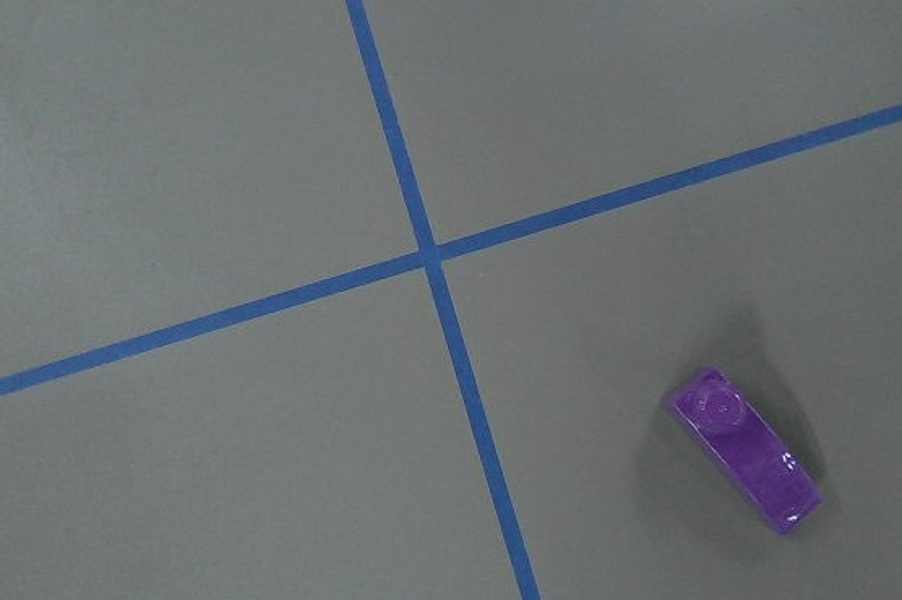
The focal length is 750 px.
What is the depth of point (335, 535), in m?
0.428
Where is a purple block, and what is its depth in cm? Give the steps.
Position in the image: (716, 411)
Edges: (688, 382), (805, 515)
Size in the image = sqrt((805 - 688)**2 + (515 - 382)**2) = 177 px
Real size ~ 9.4 cm
Depth = focal length * real size / size in the image = 750 * 9.4 / 177 = 39.8 cm
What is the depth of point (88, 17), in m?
0.466
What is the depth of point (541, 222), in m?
0.447
